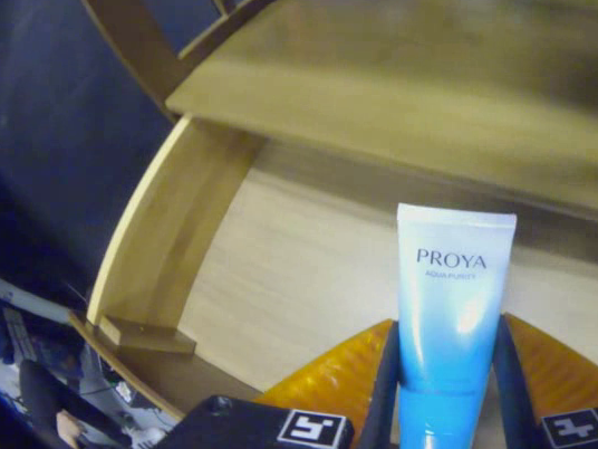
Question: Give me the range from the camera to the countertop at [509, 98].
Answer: ~15.7 cm

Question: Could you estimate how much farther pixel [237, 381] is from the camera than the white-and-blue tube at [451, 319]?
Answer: ~15.7 cm

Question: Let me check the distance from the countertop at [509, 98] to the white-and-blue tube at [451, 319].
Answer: ~13.7 cm

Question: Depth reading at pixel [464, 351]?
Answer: ~11.6 cm

